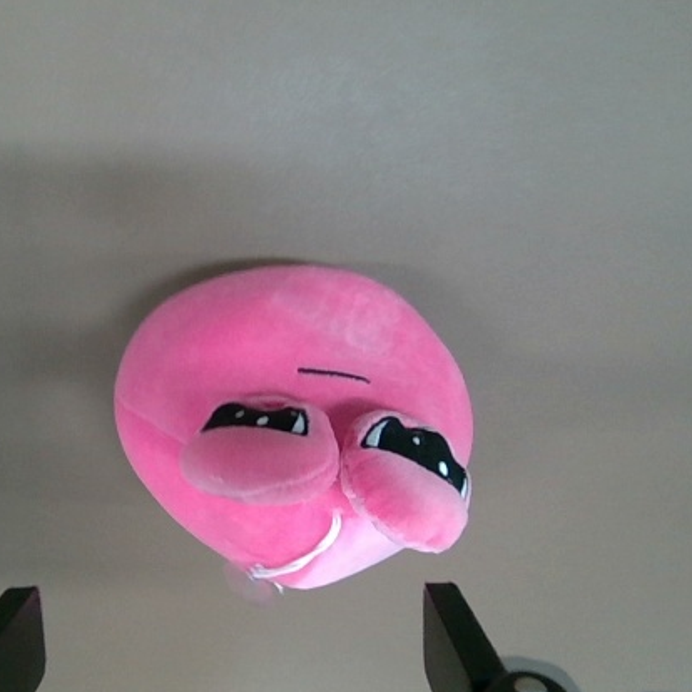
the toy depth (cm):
24
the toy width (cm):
17
